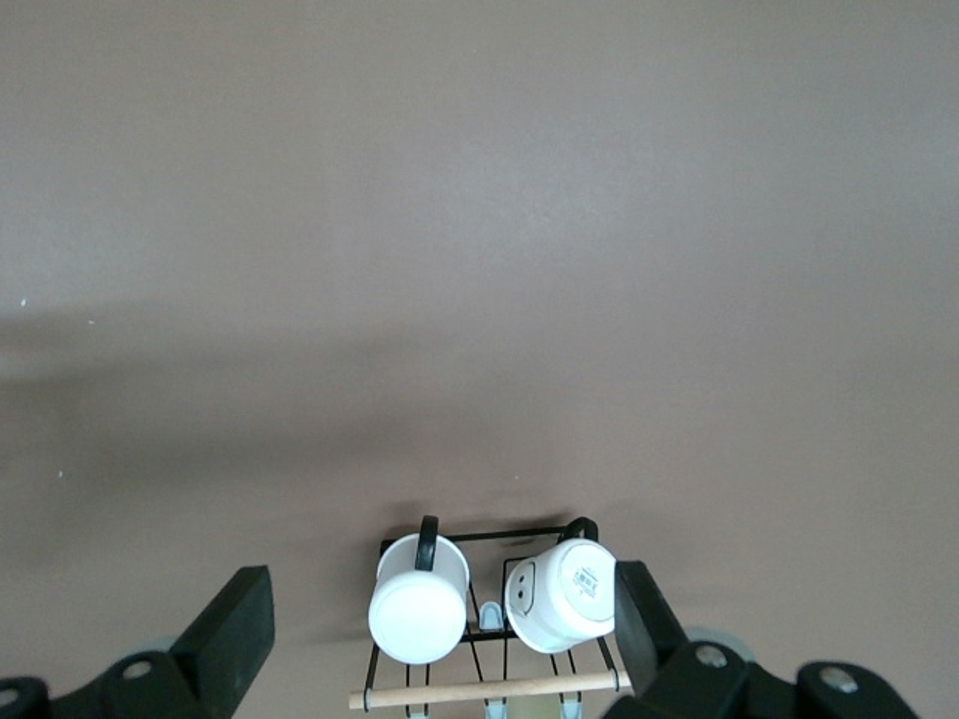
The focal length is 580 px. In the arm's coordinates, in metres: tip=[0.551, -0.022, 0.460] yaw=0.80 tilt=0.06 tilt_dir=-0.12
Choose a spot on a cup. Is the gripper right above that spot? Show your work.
Cup: at (417, 607)
Going straight down, the gripper lands at: (453, 348)
Error right in the image ≈ -0.036 m
Error up in the image ≈ -0.209 m
Image right, in the arm's axes = (cos(yaw), sin(yaw)) = (cos(0.80), sin(0.80)) = (0.697, 0.717)
Image up, in the arm's axes = (-sin(yaw), cos(yaw)) = (-0.717, 0.697)
Move = error right * image right + error up * image up = -0.036 * (0.697, 0.717) + (-0.209) * (-0.717, 0.697) = (0.125, -0.171) m
Goal = tip + move = (0.551, -0.022) + (0.125, -0.171) = (0.676, -0.193) m
Length of the move = sqrt(0.125^2 + (-0.171)^2) = 0.212 m
Lined up (within 0.02 m)? 0.212 >= 0.02, so no
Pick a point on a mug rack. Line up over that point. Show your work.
Mug rack: at (487, 689)
Going straight down, the gripper lands at: (453, 348)
Error right in the image ≈ 0.026 m
Error up in the image ≈ -0.300 m
Image right, in the arm's axes = (cos(yaw), sin(yaw)) = (cos(0.80), sin(0.80)) = (0.697, 0.717)
Image up, in the arm's axes = (-sin(yaw), cos(yaw)) = (-0.717, 0.697)
Move = error right * image right + error up * image up = 0.026 * (0.697, 0.717) + (-0.300) * (-0.717, 0.697) = (0.233, -0.190) m
Goal = tip + move = (0.551, -0.022) + (0.233, -0.190) = (0.784, -0.212) m
Length of the move = sqrt(0.233^2 + (-0.190)^2) = 0.301 m
Lined up to begin with (within 0.02 m)? 0.301 >= 0.02, so no
